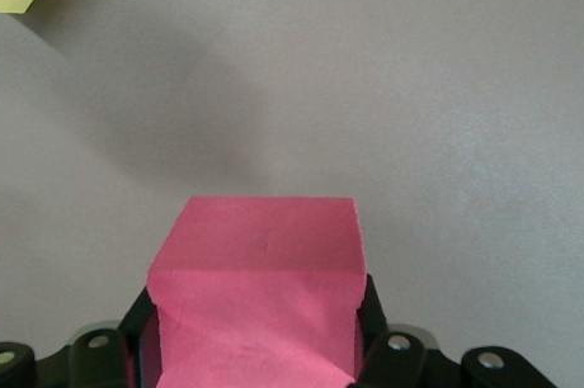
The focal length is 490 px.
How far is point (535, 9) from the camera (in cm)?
26.8
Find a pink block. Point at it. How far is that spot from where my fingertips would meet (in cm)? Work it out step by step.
Where the fingertips would meet: pixel (261, 315), depth ≈ 16.4 cm
Pink block: pixel (255, 279), depth ≈ 13.2 cm
Ahead = object depth − fingertip depth = 13.2 − 16.4 = -3.2 cm
Right of the fingertips ≈ 0.1 cm
Down from the fingertips ≈ -2.2 cm
Distance = √(ahead² + right² + down²) = √((-3.2)² + 0.1² + (-2.2)²) = 3.9 cm
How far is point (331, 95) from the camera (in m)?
0.28
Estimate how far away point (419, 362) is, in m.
0.11
